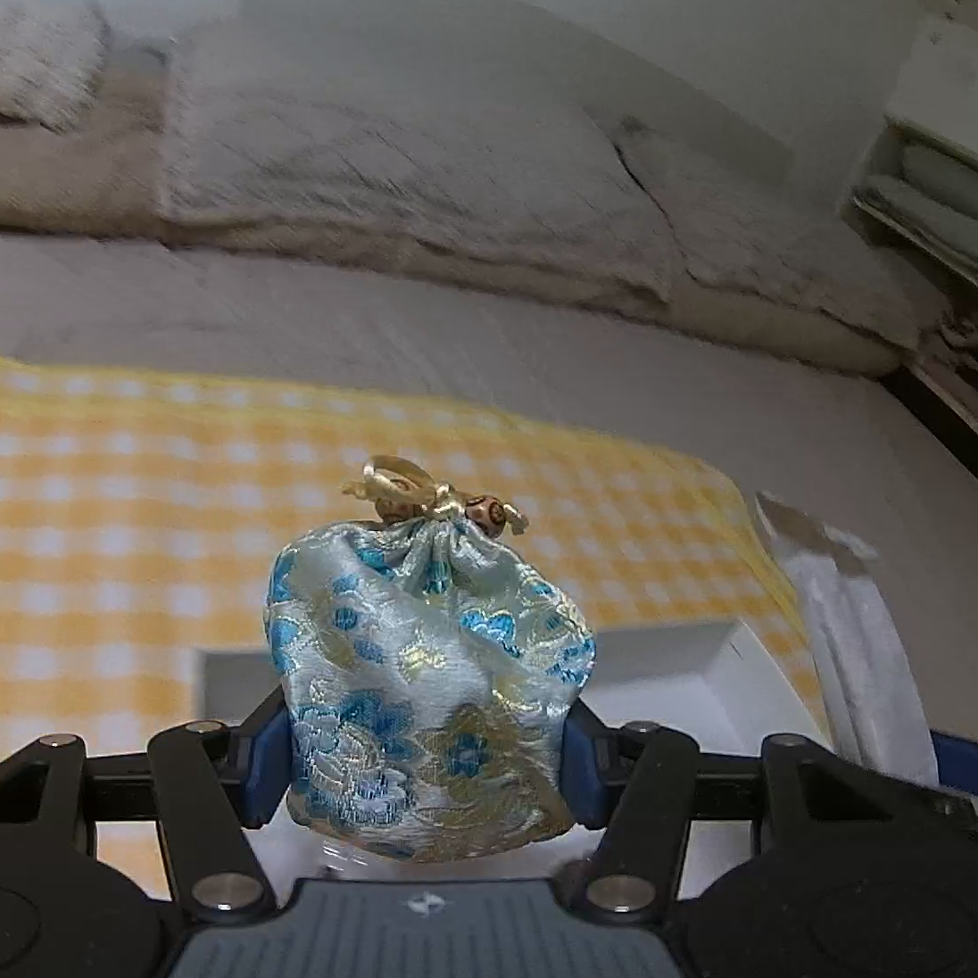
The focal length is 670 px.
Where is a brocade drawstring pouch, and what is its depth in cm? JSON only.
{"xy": [426, 686], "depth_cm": 12.0}
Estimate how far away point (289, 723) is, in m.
0.127
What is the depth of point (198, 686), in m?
0.232
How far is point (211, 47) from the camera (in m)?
0.657
